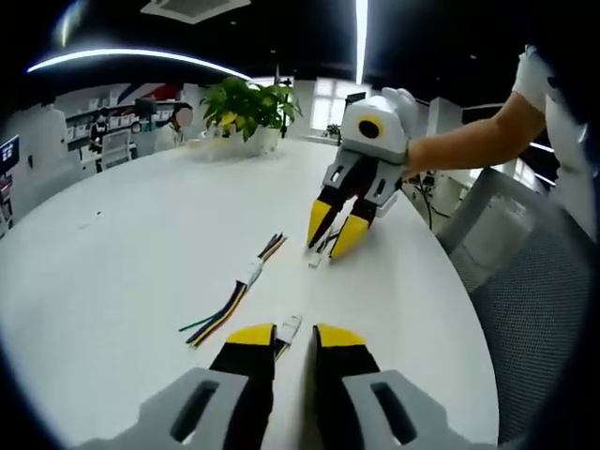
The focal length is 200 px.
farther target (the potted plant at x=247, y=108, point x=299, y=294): the potted plant at x=247, y=108
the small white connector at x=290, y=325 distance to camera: 13.3 cm
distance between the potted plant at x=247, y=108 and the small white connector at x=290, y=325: 67.1 cm
